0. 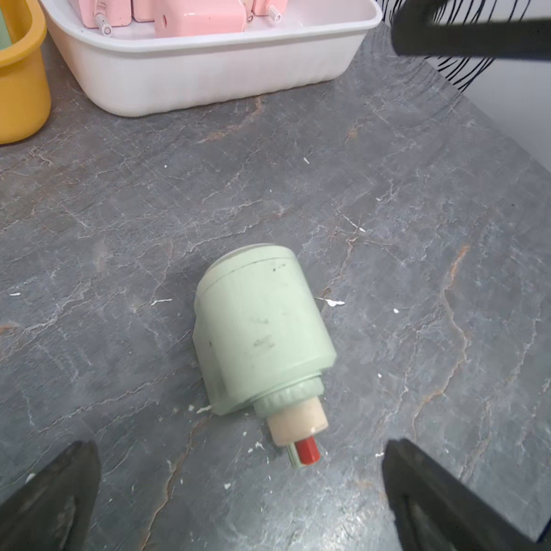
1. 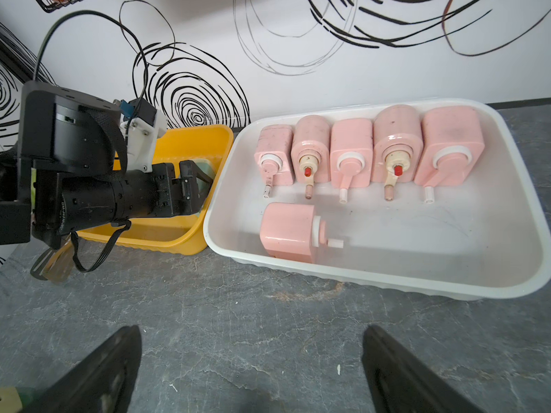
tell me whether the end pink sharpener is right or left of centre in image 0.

Left.

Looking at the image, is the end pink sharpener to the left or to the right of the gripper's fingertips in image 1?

Right.

